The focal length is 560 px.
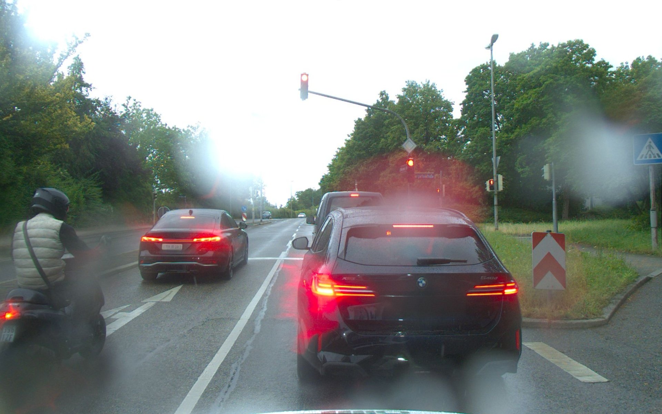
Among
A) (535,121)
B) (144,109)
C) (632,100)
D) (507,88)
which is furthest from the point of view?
(144,109)

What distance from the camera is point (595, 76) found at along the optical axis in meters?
42.3

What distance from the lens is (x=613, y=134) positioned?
18.7 m

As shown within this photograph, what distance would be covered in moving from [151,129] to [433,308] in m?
72.4

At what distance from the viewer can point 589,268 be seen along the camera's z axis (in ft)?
30.8

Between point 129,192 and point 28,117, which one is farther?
point 129,192

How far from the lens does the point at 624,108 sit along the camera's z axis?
17.8 m

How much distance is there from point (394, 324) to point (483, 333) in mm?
688

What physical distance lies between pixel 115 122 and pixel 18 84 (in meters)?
14.3

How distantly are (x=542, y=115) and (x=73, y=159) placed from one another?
34784mm

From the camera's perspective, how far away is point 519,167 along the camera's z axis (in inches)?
1750

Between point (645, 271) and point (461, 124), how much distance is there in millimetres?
41113

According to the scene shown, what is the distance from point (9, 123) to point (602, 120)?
25.9 metres

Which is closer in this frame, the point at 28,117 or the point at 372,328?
the point at 372,328

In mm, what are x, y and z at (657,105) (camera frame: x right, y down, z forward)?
(10035, -2944, 17430)

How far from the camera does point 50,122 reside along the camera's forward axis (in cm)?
2735

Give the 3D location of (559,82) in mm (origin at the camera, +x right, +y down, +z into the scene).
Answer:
(16852, -8679, 42045)

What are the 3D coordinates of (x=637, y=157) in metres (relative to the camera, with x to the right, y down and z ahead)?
(8.63, -1.27, 15.98)

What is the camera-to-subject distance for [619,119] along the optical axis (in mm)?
18024

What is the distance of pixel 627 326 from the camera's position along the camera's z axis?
707cm

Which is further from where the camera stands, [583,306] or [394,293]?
[583,306]

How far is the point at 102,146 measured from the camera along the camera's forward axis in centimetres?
3759

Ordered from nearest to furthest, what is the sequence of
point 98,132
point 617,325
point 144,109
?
point 617,325 < point 98,132 < point 144,109
